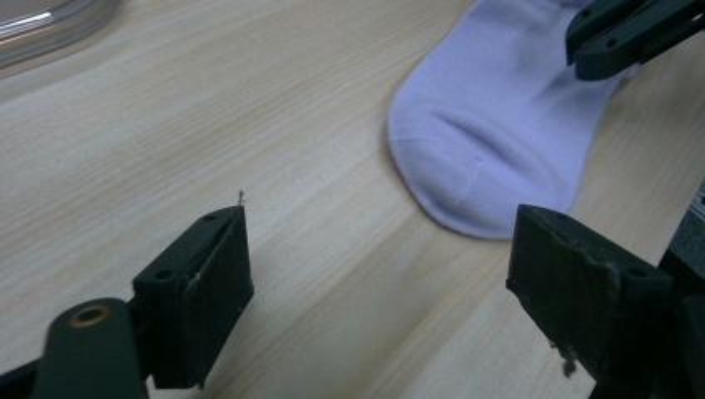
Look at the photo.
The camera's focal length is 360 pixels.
A string stretched from the point at (92, 205) to the point at (607, 268) would measure 133 millimetres.
The image puts the point at (599, 64) at a depth of 145 millimetres.
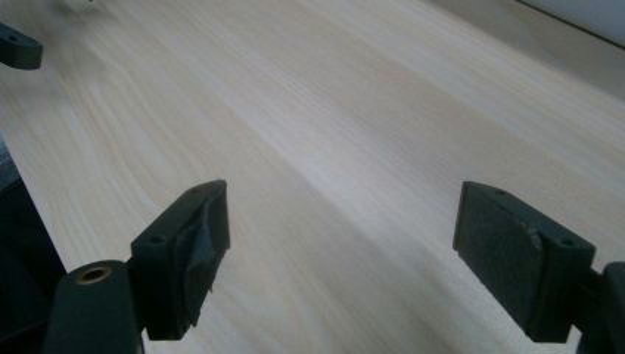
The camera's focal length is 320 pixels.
A string stretched from the point at (183, 151) to the point at (370, 114) would measure 99 millimetres.
The image puts the point at (183, 98) at a depth of 185 millimetres.
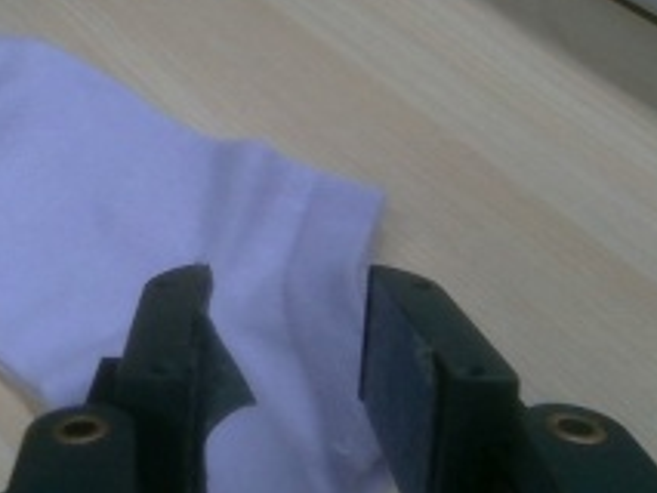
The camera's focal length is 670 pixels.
A string stretched from the point at (235, 331) to the point at (20, 127) would measure 92 millimetres.
The image puts the point at (646, 291) at a depth of 172 millimetres.
